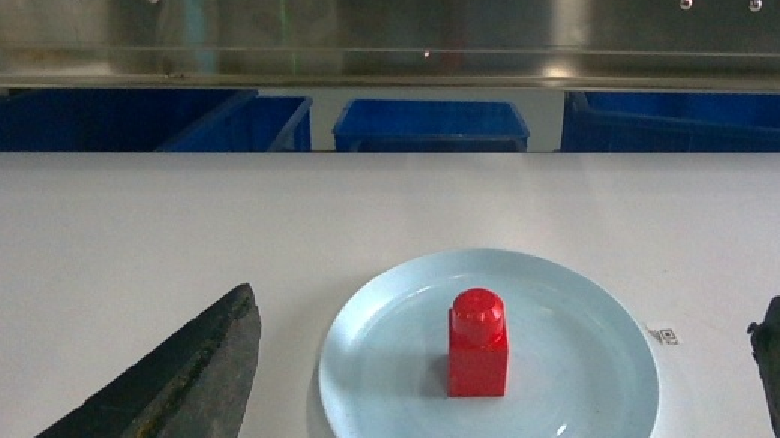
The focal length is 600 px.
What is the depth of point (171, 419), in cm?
7.2
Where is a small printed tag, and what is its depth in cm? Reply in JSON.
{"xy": [665, 332], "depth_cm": 37.6}
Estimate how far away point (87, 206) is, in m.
0.481
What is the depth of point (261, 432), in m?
0.305
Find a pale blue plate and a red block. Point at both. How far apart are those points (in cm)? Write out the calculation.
Pale blue plate: at (594, 432), depth ≈ 30.6 cm
Red block: at (477, 345), depth ≈ 30.8 cm
Difference across the image ≈ 7.5 cm
Depth difference = 30.8 - 30.6 = 0.2 cm
Straight-line distance = sqrt(difference across the image^2 + depth difference^2) = sqrt(7.5^2 + 0.2^2) = 7.5 cm
